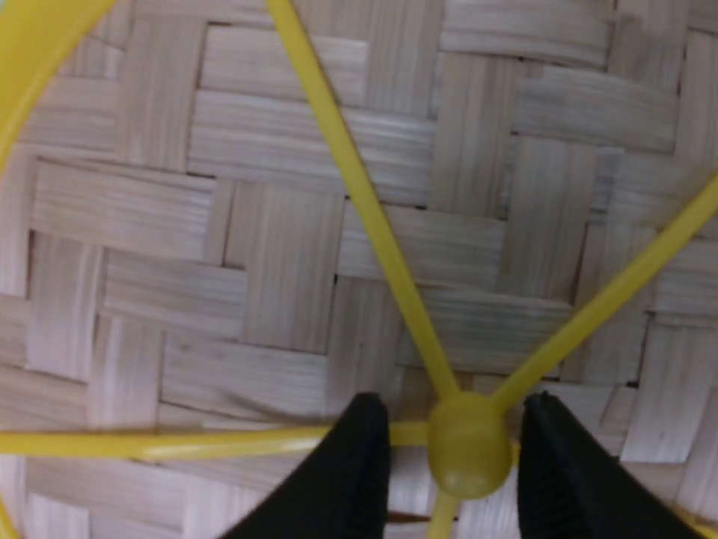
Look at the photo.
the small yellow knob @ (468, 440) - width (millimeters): 14
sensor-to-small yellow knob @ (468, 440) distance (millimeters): 110
